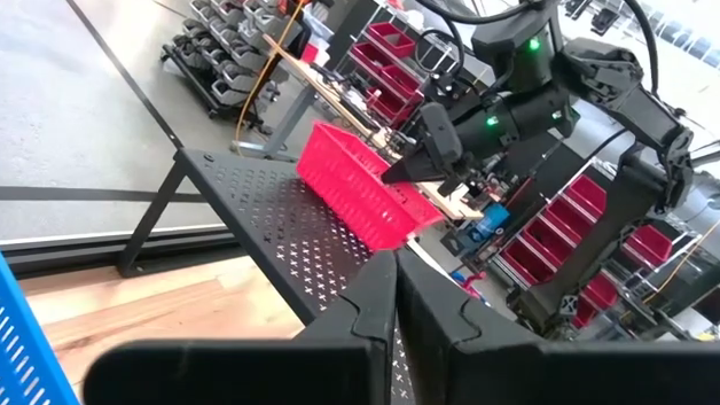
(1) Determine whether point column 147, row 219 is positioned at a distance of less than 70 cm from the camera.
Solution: Yes
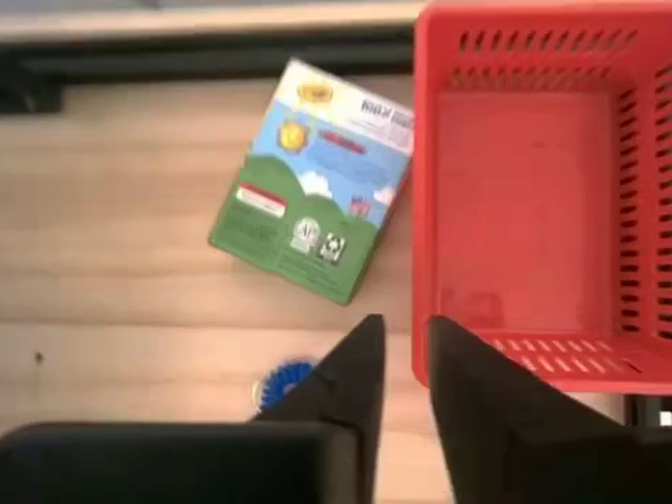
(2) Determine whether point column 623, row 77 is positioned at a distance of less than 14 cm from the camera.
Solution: No
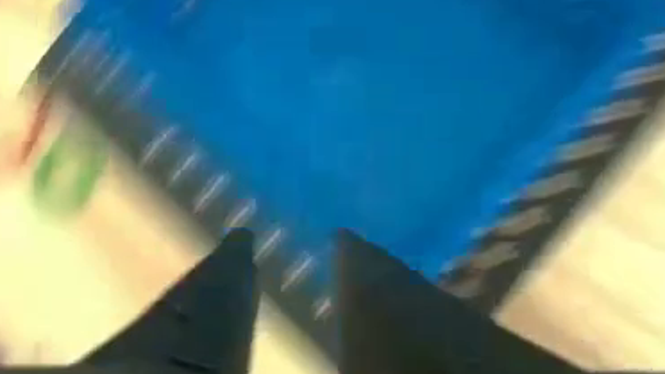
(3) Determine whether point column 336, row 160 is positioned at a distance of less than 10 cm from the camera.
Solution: No
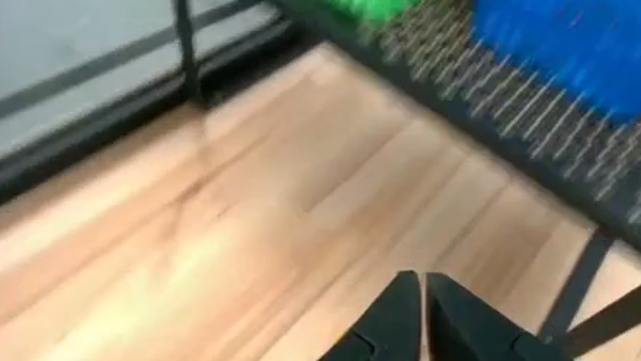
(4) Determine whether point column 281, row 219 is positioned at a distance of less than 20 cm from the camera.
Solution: No
